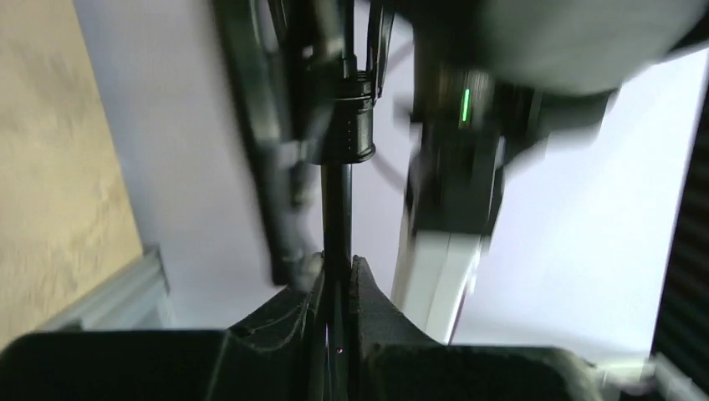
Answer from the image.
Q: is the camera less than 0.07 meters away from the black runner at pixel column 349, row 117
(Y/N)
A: N
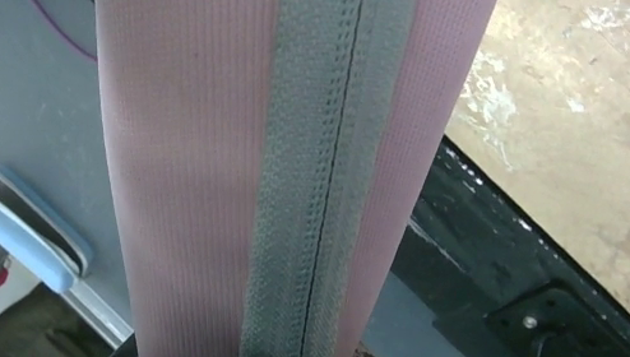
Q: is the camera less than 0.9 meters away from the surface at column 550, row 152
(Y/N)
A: Y
